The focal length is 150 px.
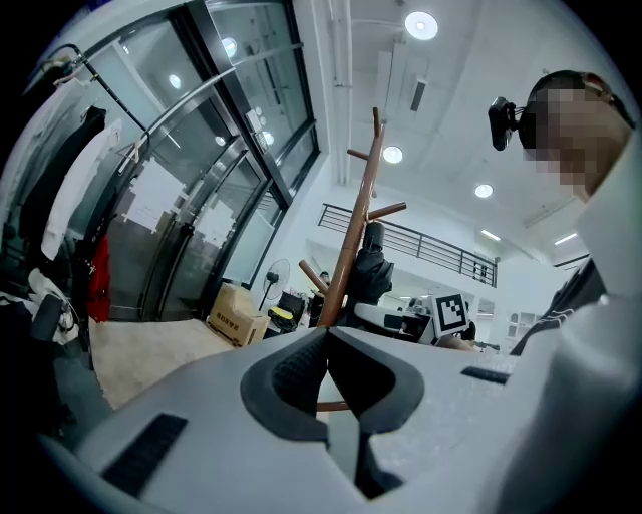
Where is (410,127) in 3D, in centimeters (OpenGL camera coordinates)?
(219.6, 318.5, -280.2)

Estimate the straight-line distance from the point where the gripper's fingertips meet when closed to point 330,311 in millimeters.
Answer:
146

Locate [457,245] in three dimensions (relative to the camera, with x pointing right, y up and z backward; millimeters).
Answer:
(4108, 294, -3710)

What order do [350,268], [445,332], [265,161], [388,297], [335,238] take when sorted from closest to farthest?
[445,332] < [350,268] < [265,161] < [335,238] < [388,297]

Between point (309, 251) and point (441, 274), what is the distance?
3.967 metres

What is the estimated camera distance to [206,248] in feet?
5.356

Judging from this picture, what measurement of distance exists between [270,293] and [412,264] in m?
3.543

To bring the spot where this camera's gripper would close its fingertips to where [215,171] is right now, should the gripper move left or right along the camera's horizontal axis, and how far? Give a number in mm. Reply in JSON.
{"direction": "left", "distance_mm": 1216}

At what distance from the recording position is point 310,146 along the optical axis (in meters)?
3.281

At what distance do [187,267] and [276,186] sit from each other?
190.6 centimetres

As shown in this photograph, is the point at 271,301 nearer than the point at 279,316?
No

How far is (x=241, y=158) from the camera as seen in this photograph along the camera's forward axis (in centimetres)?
157.1

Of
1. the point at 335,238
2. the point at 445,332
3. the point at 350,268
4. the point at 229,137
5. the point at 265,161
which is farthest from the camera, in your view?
the point at 335,238

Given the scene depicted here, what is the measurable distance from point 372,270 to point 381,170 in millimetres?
5204

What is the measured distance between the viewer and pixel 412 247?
386.4cm

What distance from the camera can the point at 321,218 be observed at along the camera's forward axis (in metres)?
4.375

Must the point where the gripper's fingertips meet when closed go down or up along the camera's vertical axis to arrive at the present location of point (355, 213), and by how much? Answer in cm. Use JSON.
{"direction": "up", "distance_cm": 14.0}

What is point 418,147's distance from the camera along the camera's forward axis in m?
3.156

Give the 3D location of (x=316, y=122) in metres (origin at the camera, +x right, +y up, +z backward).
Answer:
(-0.146, 3.002, -2.791)

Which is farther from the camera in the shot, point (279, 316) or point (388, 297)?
point (388, 297)

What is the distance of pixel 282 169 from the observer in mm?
2699

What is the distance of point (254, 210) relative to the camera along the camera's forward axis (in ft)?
7.149

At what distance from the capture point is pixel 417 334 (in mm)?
196

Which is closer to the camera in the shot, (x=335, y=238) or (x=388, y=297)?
(x=335, y=238)

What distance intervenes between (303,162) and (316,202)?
1.056m

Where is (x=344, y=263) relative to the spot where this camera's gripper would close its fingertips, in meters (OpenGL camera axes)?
(0.031, 0.038, -0.163)

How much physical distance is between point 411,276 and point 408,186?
296.7 centimetres
